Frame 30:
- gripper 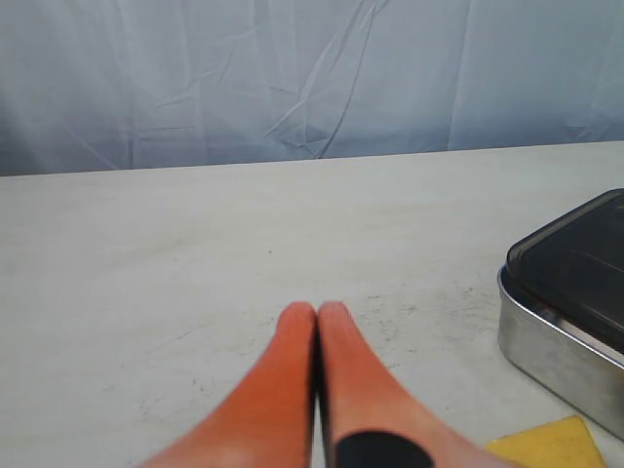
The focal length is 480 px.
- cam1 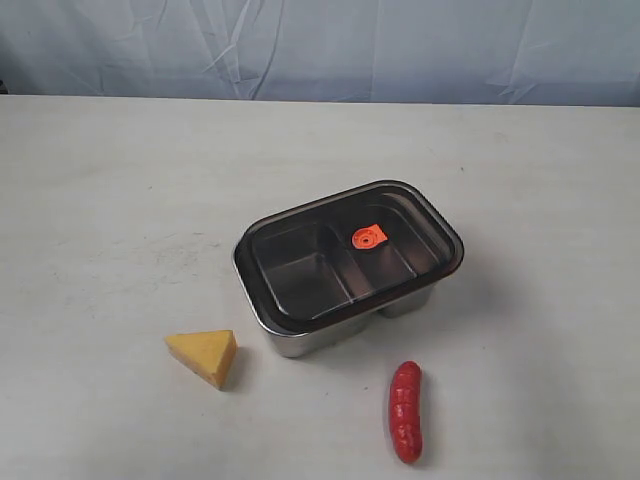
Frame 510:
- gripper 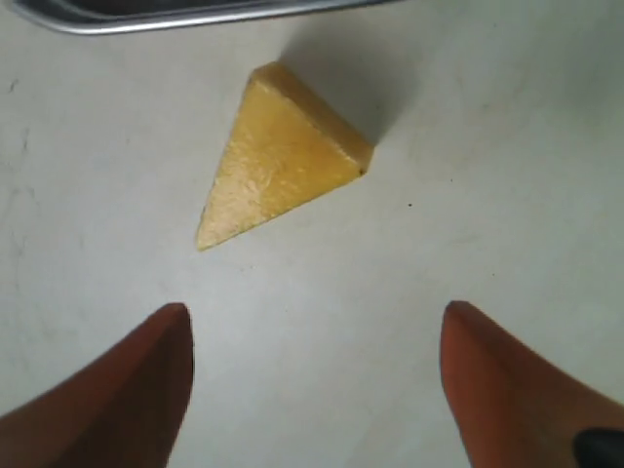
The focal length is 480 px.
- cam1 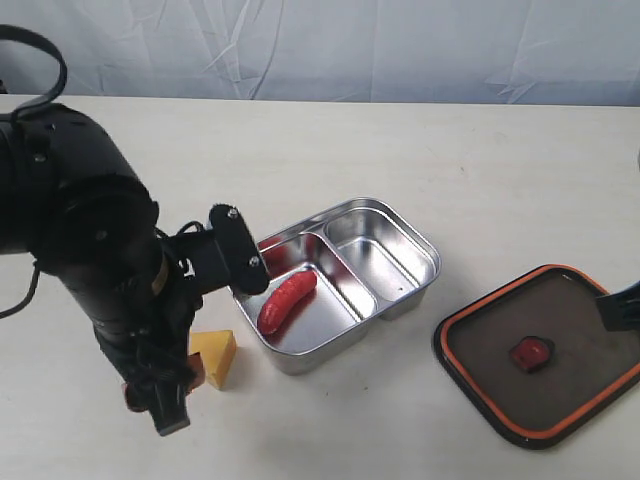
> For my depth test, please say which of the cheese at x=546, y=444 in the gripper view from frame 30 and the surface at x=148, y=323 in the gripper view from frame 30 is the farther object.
The surface at x=148, y=323 in the gripper view from frame 30 is farther.
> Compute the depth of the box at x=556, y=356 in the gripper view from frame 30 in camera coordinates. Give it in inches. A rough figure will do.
I'd estimate 12in.
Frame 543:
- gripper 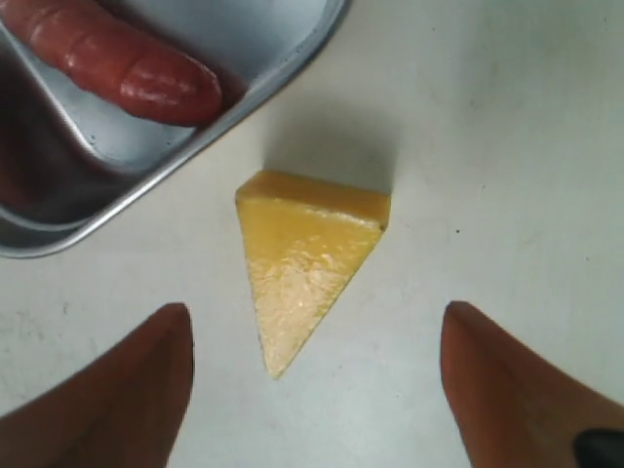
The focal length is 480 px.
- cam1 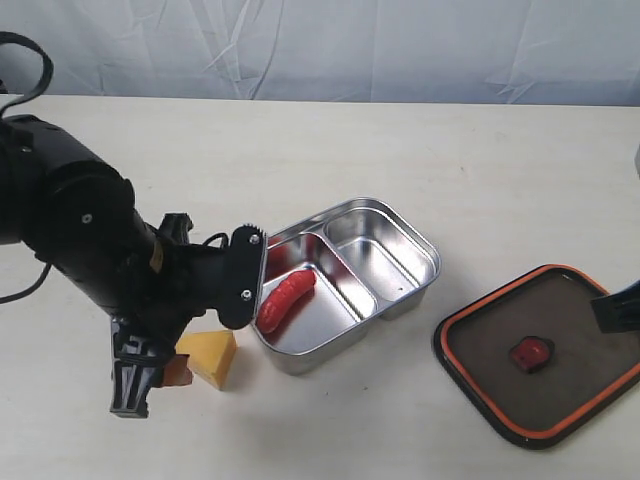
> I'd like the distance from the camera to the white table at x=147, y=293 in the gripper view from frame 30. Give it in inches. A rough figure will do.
Roughly 17in from the viewpoint.
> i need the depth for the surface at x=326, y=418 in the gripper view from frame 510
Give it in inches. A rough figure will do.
Estimated at 9in.
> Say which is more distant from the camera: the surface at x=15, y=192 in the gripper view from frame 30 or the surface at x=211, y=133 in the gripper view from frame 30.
The surface at x=211, y=133 in the gripper view from frame 30 sits farther back.
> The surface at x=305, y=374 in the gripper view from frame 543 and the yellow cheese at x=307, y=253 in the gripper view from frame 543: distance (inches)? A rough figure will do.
3in or so.
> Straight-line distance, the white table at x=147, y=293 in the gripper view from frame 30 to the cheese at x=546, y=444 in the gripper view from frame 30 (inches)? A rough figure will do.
It's about 13in.
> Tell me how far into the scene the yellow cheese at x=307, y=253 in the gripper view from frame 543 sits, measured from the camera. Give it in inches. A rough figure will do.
6in.
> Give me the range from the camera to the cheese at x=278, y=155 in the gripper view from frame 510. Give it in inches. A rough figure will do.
Roughly 6in.
